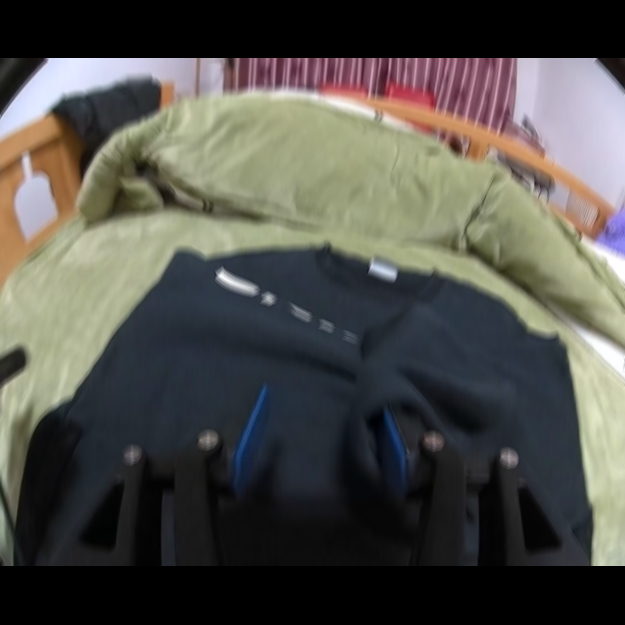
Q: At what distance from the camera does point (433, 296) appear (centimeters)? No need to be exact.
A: approx. 29cm
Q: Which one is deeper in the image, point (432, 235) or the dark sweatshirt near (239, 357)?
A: point (432, 235)
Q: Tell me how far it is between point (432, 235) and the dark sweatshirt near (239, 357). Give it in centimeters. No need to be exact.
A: approx. 34cm
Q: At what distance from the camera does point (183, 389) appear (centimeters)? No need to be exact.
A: approx. 19cm
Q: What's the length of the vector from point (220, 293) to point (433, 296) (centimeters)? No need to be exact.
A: approx. 24cm
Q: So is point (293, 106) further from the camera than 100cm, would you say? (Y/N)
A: N
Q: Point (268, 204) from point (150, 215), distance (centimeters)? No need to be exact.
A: approx. 30cm
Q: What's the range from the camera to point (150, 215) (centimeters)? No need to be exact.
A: approx. 48cm
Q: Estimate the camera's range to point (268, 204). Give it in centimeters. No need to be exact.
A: approx. 42cm
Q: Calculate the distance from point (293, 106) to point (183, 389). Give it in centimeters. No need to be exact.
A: approx. 57cm
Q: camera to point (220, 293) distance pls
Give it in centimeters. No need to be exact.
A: approx. 26cm
